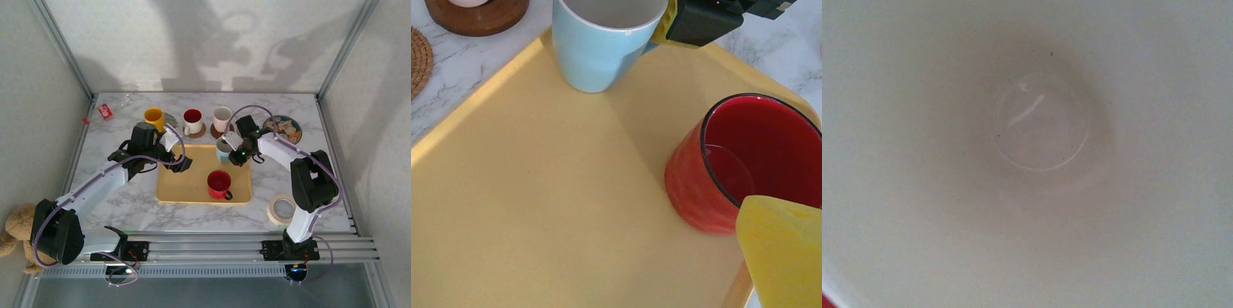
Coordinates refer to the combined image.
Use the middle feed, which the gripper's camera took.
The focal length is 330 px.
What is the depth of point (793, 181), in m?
0.235
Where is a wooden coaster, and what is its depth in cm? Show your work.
Pixel: (483, 7)
Opposite edges: (427, 10), (528, 2)
Size in pixels = √((528 − 427)² + (10 − 2)²) = 101 px
True size ≈ 10.2 cm
Distance from the camera = focal length × true size ÷ size in pixels = 330 × 10.2 ÷ 101 = 33.3 cm
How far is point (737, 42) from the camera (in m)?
0.362
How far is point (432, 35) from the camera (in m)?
0.329
